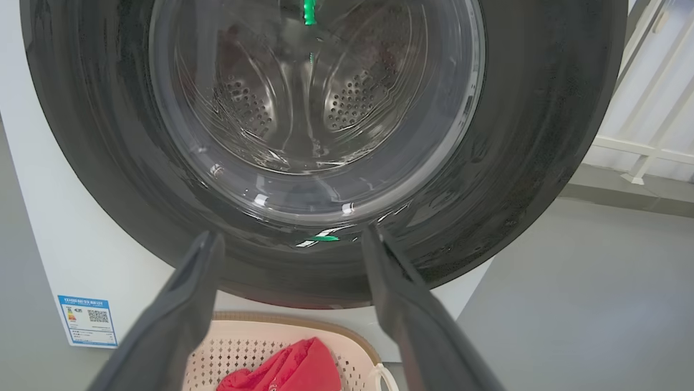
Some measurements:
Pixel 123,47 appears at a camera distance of 10.2 in.
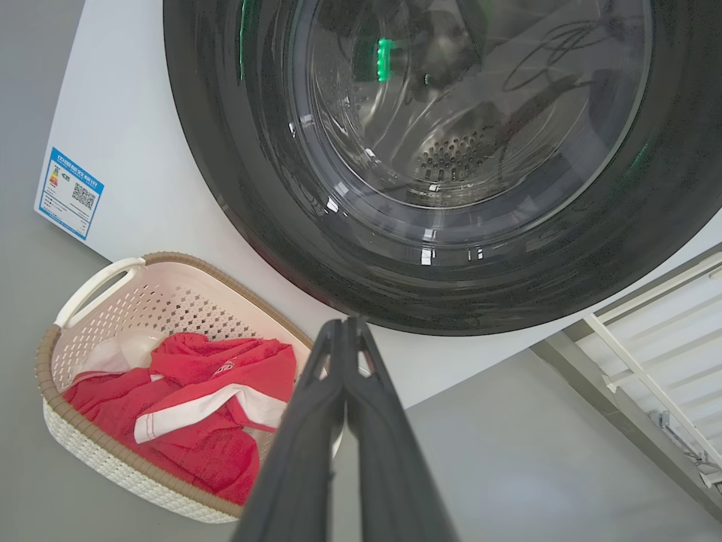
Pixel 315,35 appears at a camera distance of 11.7 in.
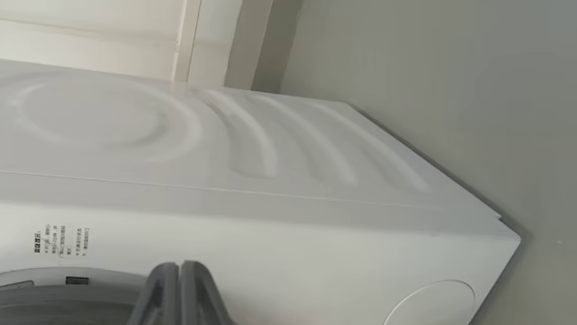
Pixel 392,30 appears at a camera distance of 31.2 in.
